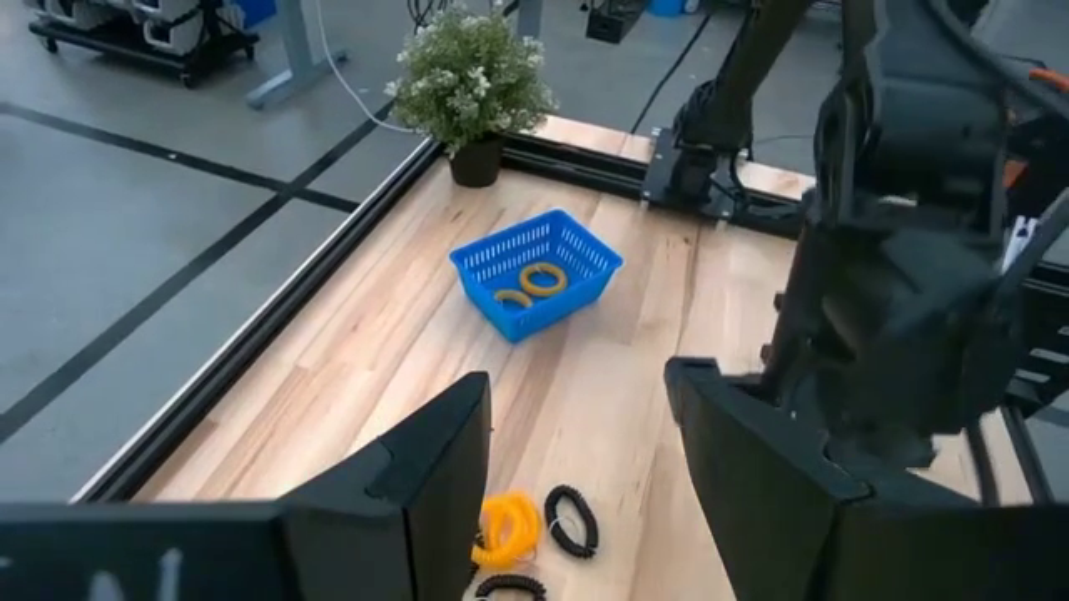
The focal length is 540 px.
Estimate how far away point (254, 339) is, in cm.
52.9
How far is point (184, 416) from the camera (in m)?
0.463
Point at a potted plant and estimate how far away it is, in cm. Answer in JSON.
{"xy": [470, 92], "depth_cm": 61.7}
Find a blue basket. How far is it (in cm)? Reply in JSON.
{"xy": [552, 239], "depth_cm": 64.6}
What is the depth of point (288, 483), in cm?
44.4
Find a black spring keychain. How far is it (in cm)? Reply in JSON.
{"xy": [577, 550], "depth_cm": 41.9}
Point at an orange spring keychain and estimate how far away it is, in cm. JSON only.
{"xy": [510, 511], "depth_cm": 43.1}
